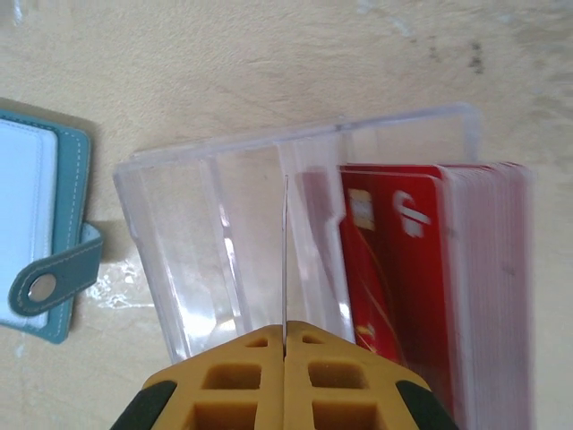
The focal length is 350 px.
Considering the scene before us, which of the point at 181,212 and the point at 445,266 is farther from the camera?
the point at 181,212

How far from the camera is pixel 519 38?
0.440ft

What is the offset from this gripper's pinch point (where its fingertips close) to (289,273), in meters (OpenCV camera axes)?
(0.002, -0.006, 0.067)

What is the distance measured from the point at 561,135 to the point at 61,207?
21.2 cm

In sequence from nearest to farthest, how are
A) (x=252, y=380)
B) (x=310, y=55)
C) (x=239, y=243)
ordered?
(x=252, y=380), (x=310, y=55), (x=239, y=243)

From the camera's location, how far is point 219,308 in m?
0.168

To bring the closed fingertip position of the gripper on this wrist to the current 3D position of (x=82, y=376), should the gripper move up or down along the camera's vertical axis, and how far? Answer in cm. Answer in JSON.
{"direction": "down", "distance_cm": 5.2}

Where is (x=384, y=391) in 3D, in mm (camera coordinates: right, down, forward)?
(17, 31, 61)

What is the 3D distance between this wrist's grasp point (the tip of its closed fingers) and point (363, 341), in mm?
36

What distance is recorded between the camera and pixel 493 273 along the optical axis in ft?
0.246

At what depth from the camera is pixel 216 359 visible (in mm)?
72

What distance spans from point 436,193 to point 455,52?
0.306ft

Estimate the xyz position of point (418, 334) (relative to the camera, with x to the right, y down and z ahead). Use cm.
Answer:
(3.4, 3.1, 9.0)

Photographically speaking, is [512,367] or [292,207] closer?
[512,367]

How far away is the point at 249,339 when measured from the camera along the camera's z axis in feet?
0.266

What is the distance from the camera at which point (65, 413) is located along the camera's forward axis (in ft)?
0.619

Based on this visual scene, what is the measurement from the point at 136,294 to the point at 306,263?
0.274ft

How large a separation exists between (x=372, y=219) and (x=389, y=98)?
0.068 metres

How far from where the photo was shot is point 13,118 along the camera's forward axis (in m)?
0.146

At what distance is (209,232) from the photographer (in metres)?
0.159

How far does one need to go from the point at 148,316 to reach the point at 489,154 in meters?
0.171

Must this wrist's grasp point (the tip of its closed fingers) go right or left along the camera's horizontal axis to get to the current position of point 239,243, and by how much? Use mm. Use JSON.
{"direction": "left", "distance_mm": 21}

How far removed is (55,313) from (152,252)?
56 mm

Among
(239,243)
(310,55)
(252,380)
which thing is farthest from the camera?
(239,243)

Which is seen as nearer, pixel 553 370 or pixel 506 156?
pixel 506 156

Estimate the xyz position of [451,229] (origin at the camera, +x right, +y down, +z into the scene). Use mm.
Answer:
(35, 4, 73)

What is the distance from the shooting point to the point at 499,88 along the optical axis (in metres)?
0.139
